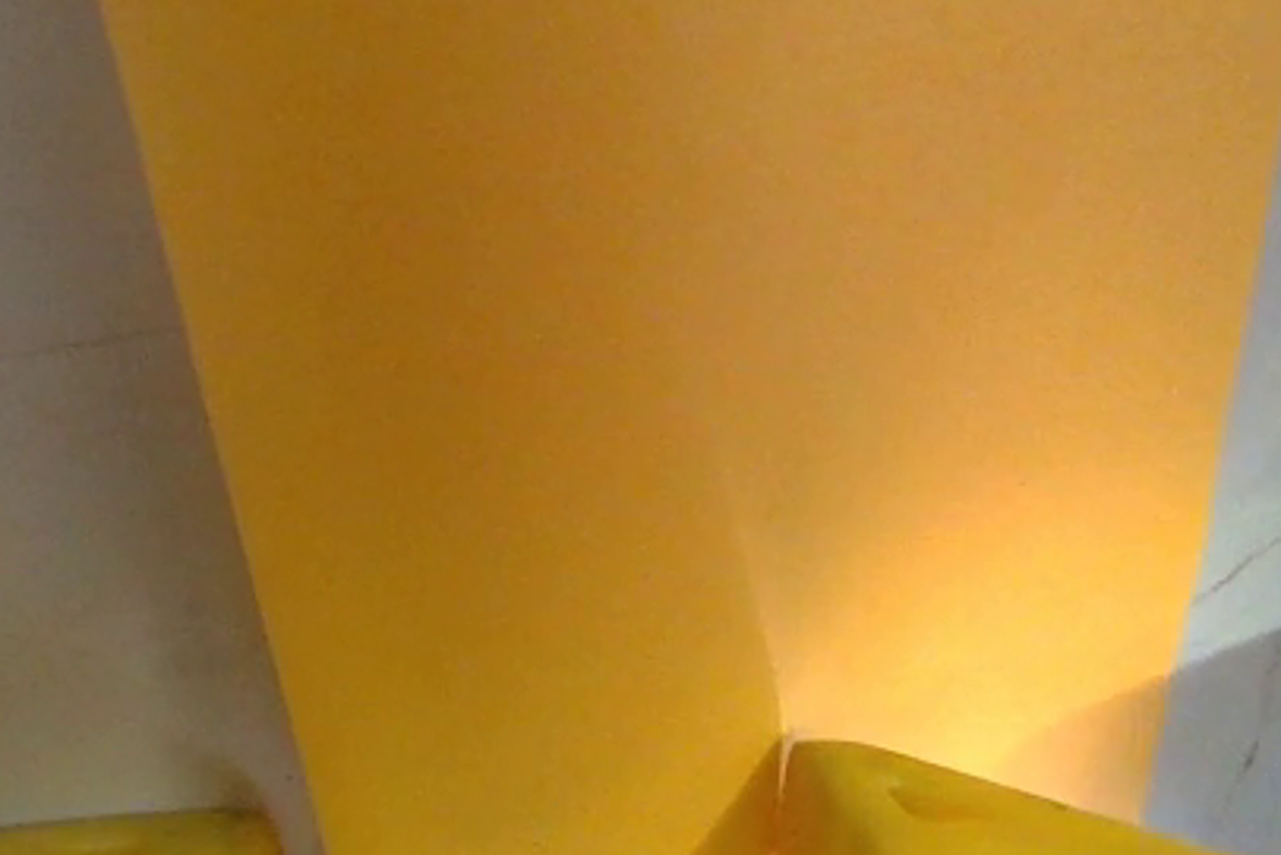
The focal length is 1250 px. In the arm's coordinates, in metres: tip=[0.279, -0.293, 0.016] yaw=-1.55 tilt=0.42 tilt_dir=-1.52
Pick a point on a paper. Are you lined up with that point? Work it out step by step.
Paper: pixel (708, 159)
Where the gripper would land: (479, 807)
Error right in the picture ≈ 0.016 m
Error up in the picture ≈ 0.049 m
Picture right, in the arm's axes = (cos(yaw), sin(yaw)) = (cos(-1.55), sin(-1.55)) = (0.021, -1.000)
Picture up, in the arm's axes = (-sin(yaw), cos(yaw)) = (1.000, 0.021)
Move = error right × picture right + error up × picture up = 0.016 × (0.021, -1.000) + 0.049 × (1.000, 0.021) = (0.049, -0.015) m
Target = tip + move = (0.279, -0.293) + (0.049, -0.015) = (0.328, -0.308) m
Distance to move = √(0.049² + (-0.015)²) = 0.051 m
Lined up (within 0.02 m)? 0.051 ≥ 0.02, so no
